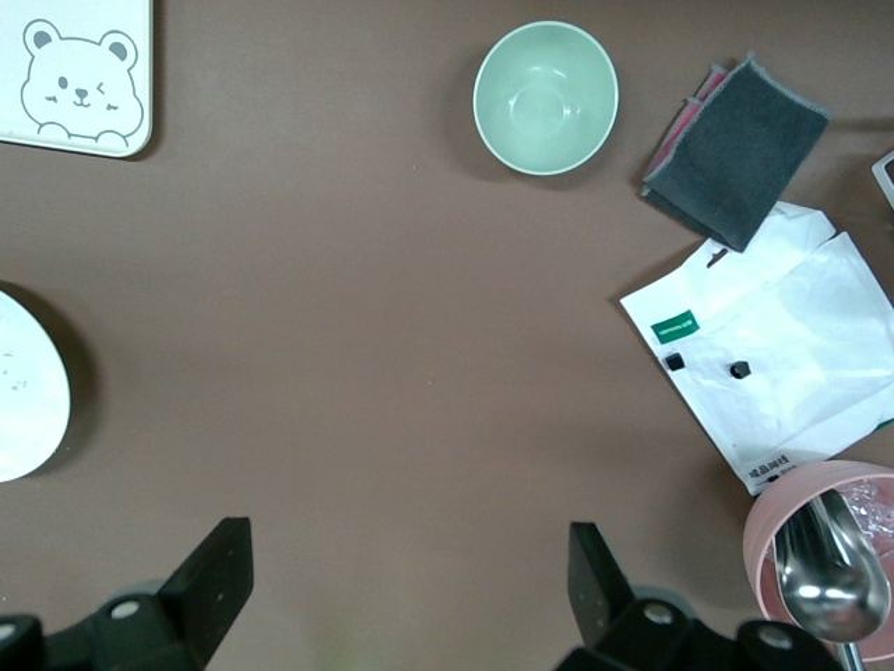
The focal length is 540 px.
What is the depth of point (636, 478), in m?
0.582
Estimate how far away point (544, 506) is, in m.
0.593
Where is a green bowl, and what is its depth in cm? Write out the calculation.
Pixel: (545, 101)
Edge pixels: (474, 98), (618, 98)
Apparent size = 618 − 474 = 144 px
True size ≈ 12.0 cm
Depth = focal length × true size ÷ apparent size = 540 × 12.0 ÷ 144 = 45.0 cm
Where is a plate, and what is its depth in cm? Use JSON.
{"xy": [35, 397], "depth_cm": 57.0}
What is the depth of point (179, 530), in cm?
61.5
